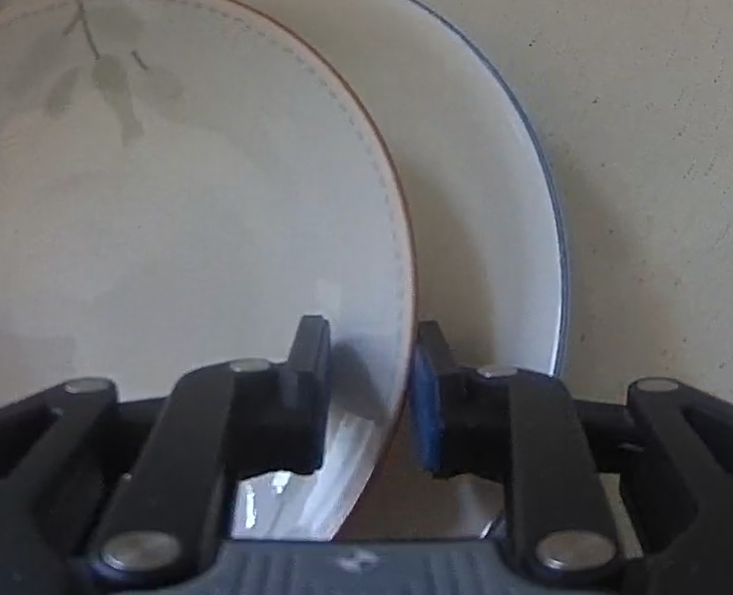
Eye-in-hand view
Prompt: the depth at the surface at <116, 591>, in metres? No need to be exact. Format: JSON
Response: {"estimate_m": 0.06}

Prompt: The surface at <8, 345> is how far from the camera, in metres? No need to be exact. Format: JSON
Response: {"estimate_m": 0.18}

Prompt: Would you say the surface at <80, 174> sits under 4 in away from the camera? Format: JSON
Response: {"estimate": false}

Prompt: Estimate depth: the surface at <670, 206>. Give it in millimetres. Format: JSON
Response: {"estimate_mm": 175}

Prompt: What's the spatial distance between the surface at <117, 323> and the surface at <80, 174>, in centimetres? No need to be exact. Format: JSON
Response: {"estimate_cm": 4}

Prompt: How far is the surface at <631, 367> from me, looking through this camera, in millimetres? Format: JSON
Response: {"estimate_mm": 169}

